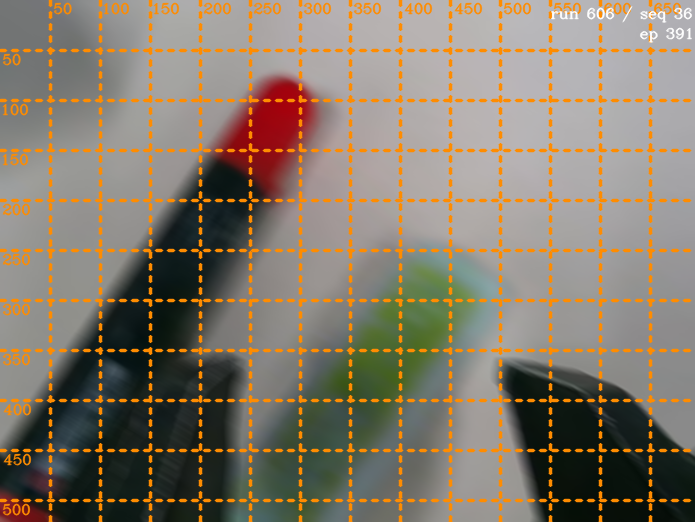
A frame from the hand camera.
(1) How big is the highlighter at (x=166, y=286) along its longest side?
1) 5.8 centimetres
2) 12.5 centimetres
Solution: 2)
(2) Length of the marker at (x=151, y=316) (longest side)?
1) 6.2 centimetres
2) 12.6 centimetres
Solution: 2)
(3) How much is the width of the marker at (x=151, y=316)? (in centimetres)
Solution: 1.8 centimetres.
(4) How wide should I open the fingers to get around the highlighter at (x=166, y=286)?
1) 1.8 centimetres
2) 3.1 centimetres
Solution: 1)
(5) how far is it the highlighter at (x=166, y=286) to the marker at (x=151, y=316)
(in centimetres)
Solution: 0.8 centimetres.
